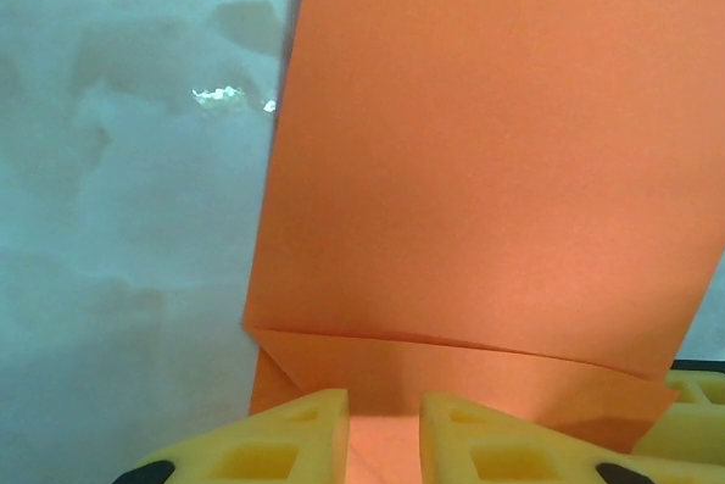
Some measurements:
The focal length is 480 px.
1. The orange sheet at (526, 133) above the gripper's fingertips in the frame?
Yes
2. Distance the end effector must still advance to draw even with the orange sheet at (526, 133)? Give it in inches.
0.9 inches
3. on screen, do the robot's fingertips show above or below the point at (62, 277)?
Below
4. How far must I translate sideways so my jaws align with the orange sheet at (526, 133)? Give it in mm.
Right by 27 millimetres
